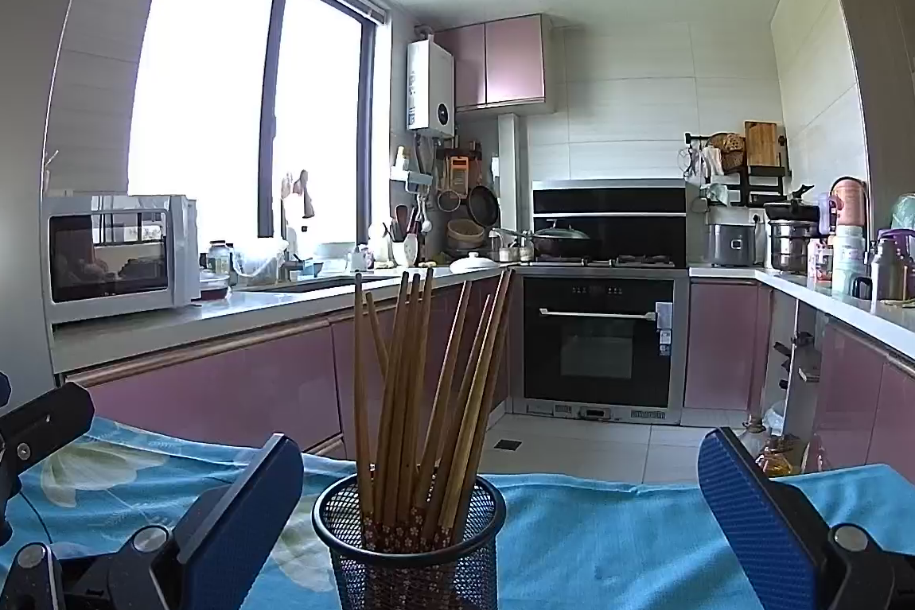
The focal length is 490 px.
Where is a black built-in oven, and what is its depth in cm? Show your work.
Location: (595, 341)
Edges: (521, 341), (682, 350)
Apparent size = sqrt((682 - 521)^2 + (350 - 341)^2) = 161 px
Physical size: about 80.4 cm
Depth = focal length * physical size / apparent size = 490 * 80.4 / 161 = 244.7 cm
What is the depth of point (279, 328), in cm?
101.9
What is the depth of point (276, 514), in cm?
8.6
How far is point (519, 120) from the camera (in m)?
2.829
